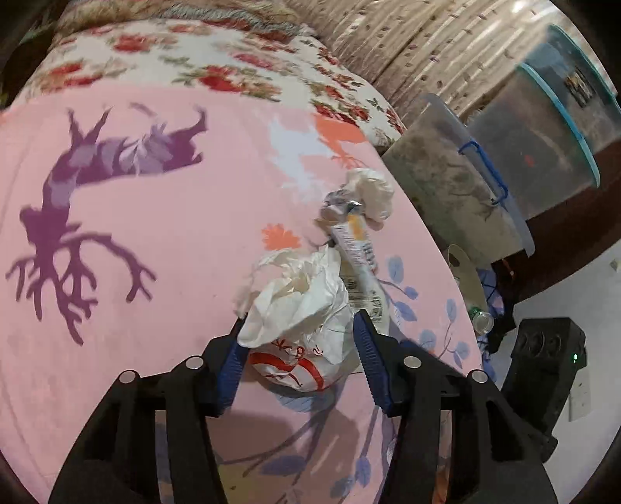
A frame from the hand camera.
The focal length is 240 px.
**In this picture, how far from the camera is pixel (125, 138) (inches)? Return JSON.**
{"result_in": 5.8}

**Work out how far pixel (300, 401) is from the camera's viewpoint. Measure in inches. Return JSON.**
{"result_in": 5.2}

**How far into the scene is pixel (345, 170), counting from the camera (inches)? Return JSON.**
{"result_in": 12.3}

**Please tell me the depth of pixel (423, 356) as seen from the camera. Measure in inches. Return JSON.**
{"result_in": 3.0}

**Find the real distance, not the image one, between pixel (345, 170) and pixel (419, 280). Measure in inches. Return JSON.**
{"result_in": 7.1}

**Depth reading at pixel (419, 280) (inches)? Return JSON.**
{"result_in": 11.0}

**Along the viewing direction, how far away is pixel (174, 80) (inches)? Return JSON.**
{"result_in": 12.6}

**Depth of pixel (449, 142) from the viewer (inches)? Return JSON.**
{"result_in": 17.3}

